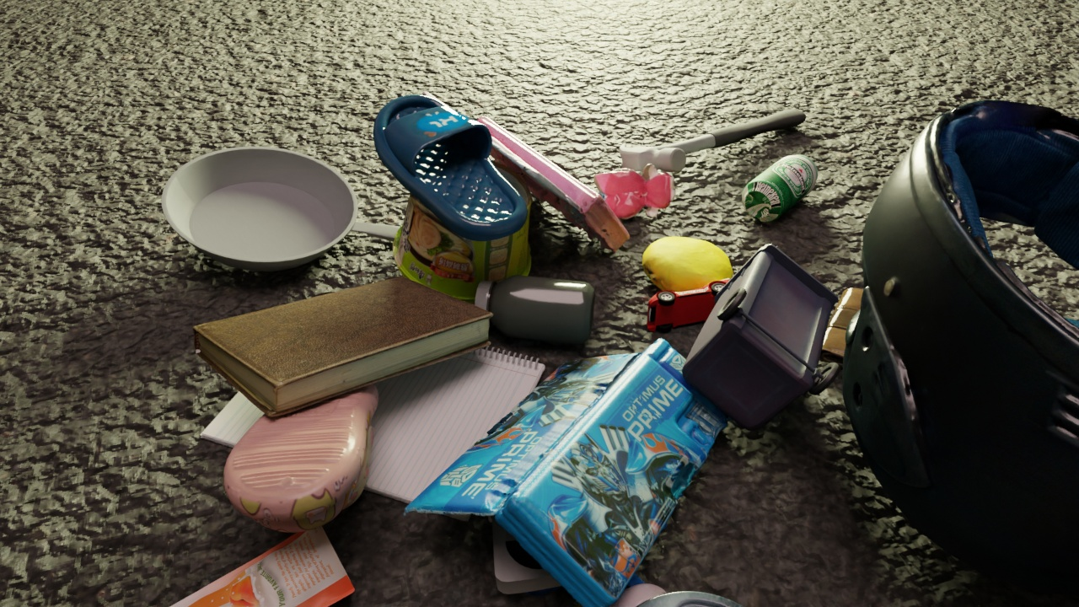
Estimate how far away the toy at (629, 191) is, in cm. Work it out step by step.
Edge pixels: (601, 192), (673, 179)
Actual size ≈ 8.5 cm
Size in pixels = √((673 − 601)² + (192 − 179)²) = 73 px
Focal length ≈ 770 px
Depth = focal length × actual size ÷ size in pixels = 770 × 8.5 ÷ 73 = 89.7 cm
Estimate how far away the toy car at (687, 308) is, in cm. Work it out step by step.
Edge pixels: (648, 300), (724, 285)
Actual size ≈ 7.5 cm
Size in pixels = √((724 − 648)² + (300 − 285)²) = 77 px
Depth = focal length × actual size ÷ size in pixels = 770 × 7.5 ÷ 77 = 75.0 cm
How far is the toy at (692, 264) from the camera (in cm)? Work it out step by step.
Edge pixels: (641, 264), (731, 264)
Actual size ≈ 9.3 cm
Size in pixels = 731 − 641 = 90 px
Depth = focal length × actual size ÷ size in pixels = 770 × 9.3 ÷ 90 = 79.6 cm
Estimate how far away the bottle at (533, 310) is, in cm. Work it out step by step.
Edge pixels: (474, 302), (592, 315)
Actual size ≈ 11.2 cm
Size in pixels = √((592 − 474)² + (315 − 302)²) = 119 px
Depth = focal length × actual size ÷ size in pixels = 770 × 11.2 ÷ 119 = 72.5 cm
